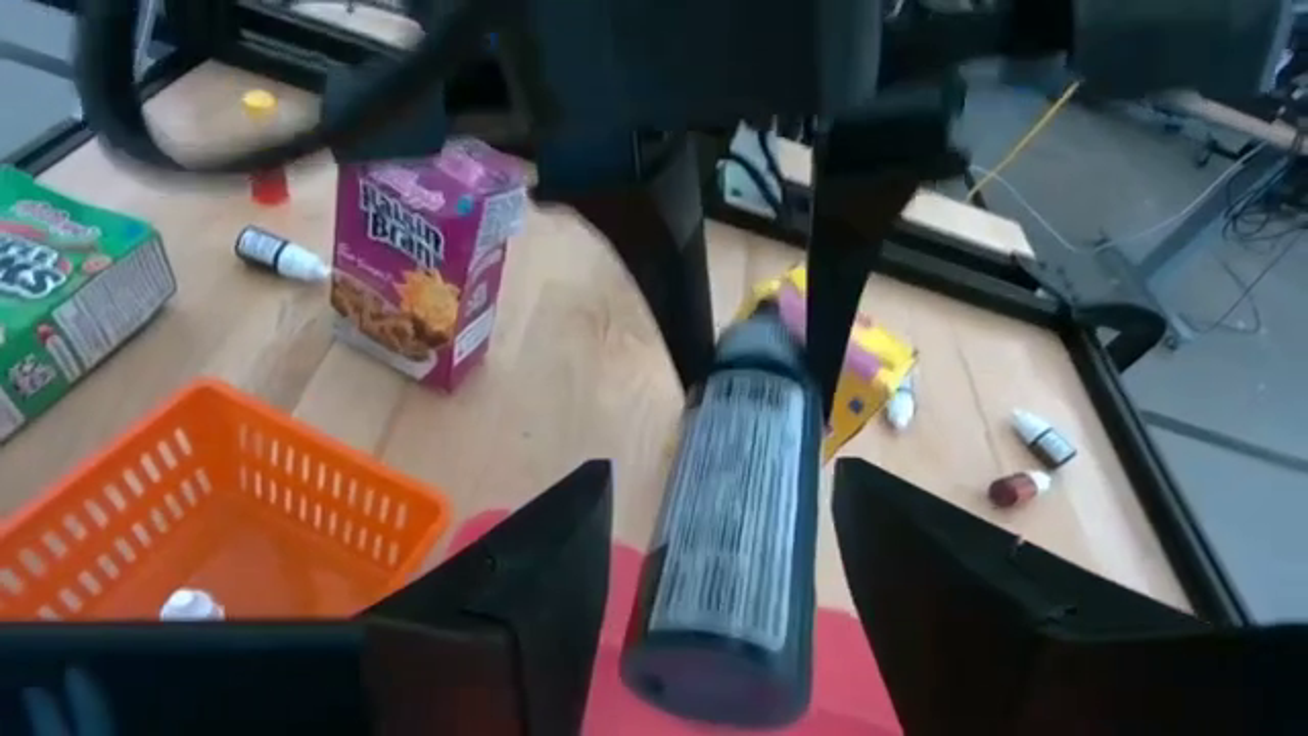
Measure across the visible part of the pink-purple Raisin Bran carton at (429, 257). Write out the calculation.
True span ≈ 7.4 cm
Edge pixels: (335, 231), (499, 276)
Span in pixels = √((499 − 335)² + (276 − 231)²) = 170 px
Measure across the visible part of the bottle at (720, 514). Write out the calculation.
True span ≈ 3.1 cm
Edge pixels: (664, 512), (817, 519)
Span in pixels = √((817 − 664)² + (519 − 512)²) = 153 px
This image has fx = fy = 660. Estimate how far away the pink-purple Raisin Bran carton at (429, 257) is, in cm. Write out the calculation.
Depth = focal length × true span ÷ span in pixels = 660 × 7.4 ÷ 170 = 28.7 cm
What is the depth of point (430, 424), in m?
0.33
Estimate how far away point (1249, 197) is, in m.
2.26
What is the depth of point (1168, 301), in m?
2.71
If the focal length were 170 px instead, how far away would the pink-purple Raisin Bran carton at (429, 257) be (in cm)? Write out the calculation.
Depth = focal length × true span ÷ span in pixels = 170 × 7.4 ÷ 170 = 7.4 cm
